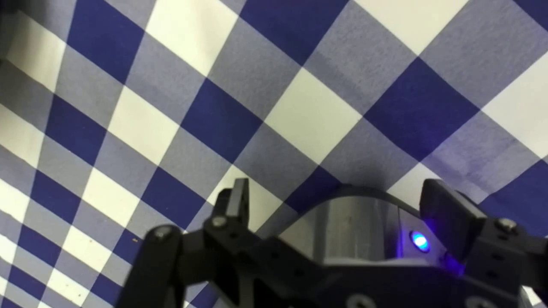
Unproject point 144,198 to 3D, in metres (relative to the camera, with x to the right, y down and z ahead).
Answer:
(-0.106, 0.035, 0.255)

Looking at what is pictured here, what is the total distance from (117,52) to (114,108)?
0.131 feet

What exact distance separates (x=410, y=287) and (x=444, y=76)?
119 millimetres

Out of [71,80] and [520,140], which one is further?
[71,80]

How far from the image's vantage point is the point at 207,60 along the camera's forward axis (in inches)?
7.40

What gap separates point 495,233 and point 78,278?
379 mm

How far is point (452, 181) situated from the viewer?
0.187 m

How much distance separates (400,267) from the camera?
0.095 meters

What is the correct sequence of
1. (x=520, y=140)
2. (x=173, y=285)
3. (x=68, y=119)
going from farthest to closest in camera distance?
(x=68, y=119) > (x=520, y=140) > (x=173, y=285)

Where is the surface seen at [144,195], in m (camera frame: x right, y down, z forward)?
(-0.104, 0.032, 0.253)

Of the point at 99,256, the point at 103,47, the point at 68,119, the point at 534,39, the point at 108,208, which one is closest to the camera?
the point at 534,39

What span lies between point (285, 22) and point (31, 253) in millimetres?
356

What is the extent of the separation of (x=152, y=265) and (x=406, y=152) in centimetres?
15.1

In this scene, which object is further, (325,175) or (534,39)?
(325,175)

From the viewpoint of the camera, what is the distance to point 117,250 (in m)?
0.296

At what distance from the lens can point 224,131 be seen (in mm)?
208

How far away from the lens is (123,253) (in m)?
0.296

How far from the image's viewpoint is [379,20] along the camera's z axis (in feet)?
0.517

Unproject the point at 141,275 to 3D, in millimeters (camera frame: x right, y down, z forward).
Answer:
(-37, 33, 88)

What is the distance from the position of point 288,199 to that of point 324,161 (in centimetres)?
4.2

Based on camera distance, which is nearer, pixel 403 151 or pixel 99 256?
pixel 403 151

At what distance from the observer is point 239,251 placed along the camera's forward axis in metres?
0.096

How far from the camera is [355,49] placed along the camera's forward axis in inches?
6.55
